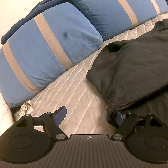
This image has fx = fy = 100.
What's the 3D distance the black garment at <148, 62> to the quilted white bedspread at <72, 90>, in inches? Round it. roughly 9in
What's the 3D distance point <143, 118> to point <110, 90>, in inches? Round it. roughly 4in
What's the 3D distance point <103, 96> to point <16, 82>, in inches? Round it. roughly 15in
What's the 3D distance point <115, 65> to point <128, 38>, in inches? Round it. roughly 8in
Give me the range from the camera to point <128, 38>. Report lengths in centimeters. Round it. It's roughly 33cm from the lens.
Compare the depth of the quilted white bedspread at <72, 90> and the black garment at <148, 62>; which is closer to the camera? Pretty sure it's the black garment.
